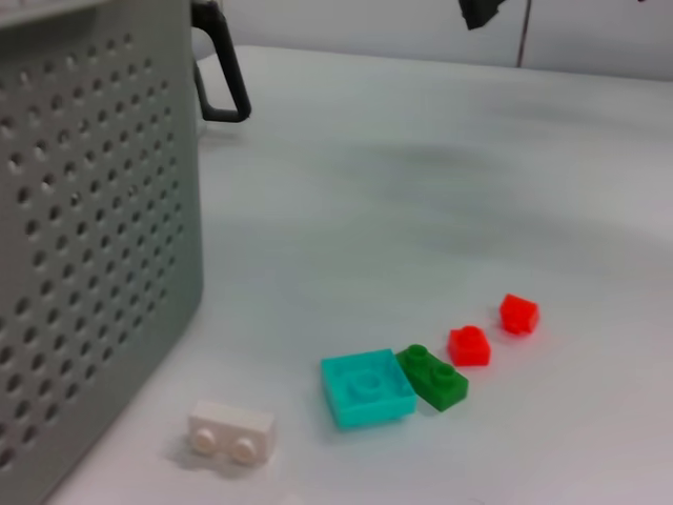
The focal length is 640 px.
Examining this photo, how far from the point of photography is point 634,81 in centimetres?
69.3

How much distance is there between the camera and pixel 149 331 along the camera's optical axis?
10.28 inches

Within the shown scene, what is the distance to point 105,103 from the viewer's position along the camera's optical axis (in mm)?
209

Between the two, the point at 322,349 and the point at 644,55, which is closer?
the point at 322,349

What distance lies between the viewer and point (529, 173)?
478mm

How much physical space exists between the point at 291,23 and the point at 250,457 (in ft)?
2.251

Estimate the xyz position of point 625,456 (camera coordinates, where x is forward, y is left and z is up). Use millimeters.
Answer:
(247, -112, -76)

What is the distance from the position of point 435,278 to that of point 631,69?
1.643 feet

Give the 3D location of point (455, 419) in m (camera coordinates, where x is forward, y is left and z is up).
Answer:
(0.262, -0.051, -0.066)

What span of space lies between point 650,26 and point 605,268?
0.450 meters

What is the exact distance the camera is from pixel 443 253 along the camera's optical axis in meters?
0.378

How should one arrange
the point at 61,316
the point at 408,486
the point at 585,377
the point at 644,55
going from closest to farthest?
the point at 61,316
the point at 408,486
the point at 585,377
the point at 644,55

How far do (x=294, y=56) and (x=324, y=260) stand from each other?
47.5cm

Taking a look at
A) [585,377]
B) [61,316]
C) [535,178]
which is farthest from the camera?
[535,178]

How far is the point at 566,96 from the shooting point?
0.645m

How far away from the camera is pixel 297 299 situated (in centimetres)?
33.4

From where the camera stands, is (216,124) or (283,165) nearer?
(283,165)

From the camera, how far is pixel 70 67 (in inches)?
7.49

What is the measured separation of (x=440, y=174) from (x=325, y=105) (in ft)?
0.588

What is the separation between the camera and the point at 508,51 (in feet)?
2.444

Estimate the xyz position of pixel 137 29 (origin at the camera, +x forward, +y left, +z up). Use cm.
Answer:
(21.9, 6.5, 7.7)

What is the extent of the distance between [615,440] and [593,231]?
179 millimetres

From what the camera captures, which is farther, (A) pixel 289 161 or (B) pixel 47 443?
(A) pixel 289 161
